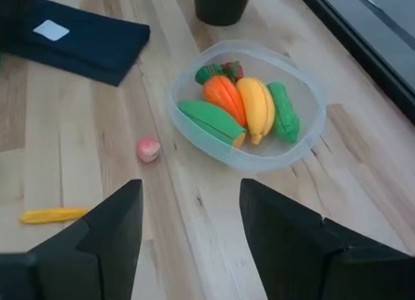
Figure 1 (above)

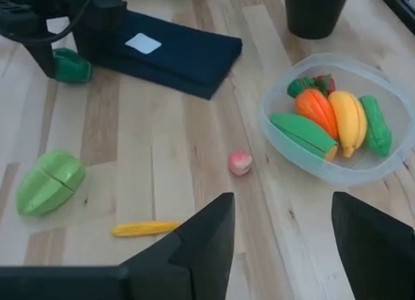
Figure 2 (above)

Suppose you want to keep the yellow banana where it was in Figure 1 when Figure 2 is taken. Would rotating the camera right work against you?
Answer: No
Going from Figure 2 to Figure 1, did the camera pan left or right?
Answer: Right
